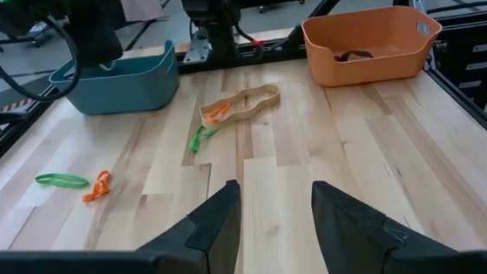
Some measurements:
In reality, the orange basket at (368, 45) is 19 centimetres wide.
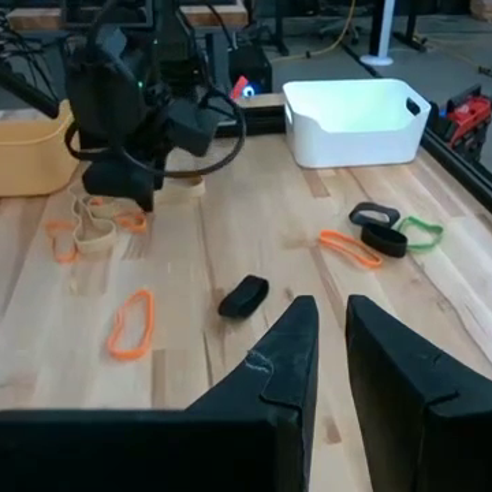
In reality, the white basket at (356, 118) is 19 centimetres wide.
